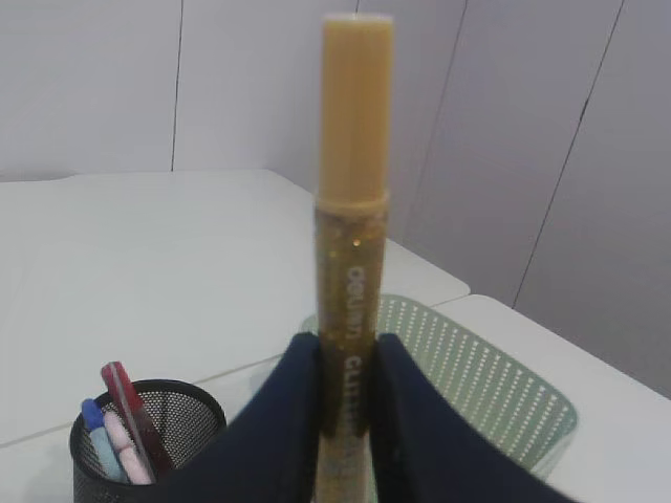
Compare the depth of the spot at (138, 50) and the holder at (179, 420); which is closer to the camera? The holder at (179, 420).
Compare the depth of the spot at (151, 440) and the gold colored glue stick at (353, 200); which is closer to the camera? The gold colored glue stick at (353, 200).
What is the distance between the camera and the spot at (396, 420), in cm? About 8.3 centimeters.
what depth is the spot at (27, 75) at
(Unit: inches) About 32.3 inches.
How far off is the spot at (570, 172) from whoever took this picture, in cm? About 117.9 centimeters.
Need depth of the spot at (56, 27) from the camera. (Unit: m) About 0.819 meters.
